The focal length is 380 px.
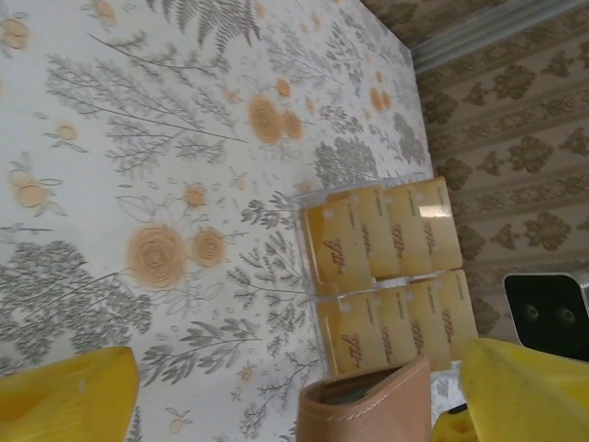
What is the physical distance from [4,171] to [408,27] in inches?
28.70

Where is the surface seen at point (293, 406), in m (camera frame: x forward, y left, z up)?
(0.313, 0.001, -0.154)

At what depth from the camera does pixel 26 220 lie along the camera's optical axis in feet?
0.618

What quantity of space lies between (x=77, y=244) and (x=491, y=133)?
2.386 feet

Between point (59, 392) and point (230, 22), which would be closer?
point (59, 392)

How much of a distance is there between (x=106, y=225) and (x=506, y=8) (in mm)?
778

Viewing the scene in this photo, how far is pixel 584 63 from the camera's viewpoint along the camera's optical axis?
2.072ft

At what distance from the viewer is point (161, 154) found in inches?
10.17

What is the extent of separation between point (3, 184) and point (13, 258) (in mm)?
37

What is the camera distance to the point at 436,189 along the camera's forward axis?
1.220 ft

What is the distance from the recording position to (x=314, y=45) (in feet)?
1.504

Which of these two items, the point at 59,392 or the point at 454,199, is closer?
the point at 59,392

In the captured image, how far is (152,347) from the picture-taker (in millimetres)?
228

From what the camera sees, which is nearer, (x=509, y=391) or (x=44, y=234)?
(x=509, y=391)

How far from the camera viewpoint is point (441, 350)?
1.164 feet

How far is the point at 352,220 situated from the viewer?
351 millimetres

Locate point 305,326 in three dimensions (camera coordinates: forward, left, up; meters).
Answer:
(0.345, -0.010, -0.096)

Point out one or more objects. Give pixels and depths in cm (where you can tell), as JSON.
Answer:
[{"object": "credit cards", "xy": [405, 245], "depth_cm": 36.0}, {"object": "clear tray", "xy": [366, 187]}]
